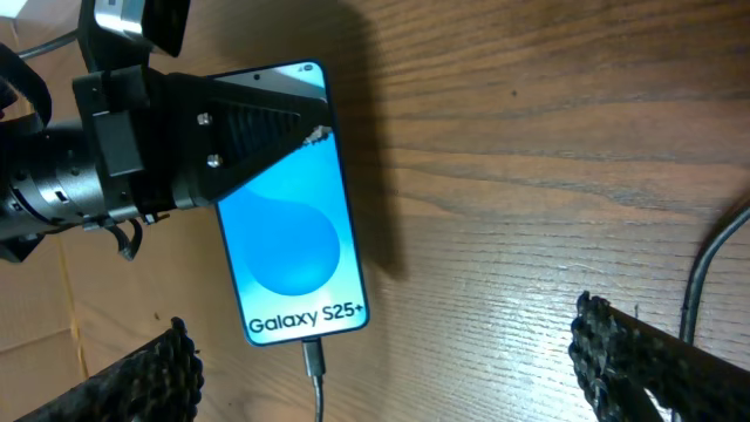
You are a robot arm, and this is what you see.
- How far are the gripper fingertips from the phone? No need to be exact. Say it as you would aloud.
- Thirteen centimetres.
